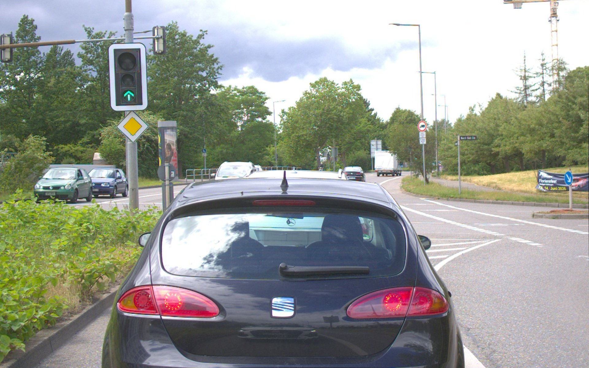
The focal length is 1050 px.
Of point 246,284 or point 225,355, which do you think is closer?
point 225,355

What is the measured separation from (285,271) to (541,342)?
16.0ft

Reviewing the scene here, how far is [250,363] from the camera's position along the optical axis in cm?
451

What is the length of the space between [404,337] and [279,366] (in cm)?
56

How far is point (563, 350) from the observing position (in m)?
8.95

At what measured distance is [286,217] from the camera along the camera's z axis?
495cm

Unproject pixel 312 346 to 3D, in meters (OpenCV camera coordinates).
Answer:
(0.08, 0.71, 4.52)

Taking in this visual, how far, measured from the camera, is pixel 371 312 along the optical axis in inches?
184

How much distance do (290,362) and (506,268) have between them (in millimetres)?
12081

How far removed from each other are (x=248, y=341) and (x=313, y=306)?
32 centimetres

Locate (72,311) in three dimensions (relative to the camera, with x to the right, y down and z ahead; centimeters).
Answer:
(-192, 114, 915)

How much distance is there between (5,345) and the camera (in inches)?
264

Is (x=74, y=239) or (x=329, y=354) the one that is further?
(x=74, y=239)

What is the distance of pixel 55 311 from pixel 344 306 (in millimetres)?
4894

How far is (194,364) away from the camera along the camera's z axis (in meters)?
4.59

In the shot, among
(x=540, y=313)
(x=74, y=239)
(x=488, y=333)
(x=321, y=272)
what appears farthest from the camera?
(x=74, y=239)

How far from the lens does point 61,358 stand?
8.31 metres

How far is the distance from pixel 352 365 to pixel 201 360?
0.67m

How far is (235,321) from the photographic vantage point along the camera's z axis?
4590mm

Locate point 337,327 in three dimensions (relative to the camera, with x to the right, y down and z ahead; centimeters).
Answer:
(20, 64, 459)

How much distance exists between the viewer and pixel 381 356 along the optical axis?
465cm

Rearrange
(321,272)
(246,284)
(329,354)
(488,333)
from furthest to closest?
(488,333) → (321,272) → (246,284) → (329,354)

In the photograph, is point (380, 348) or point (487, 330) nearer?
point (380, 348)
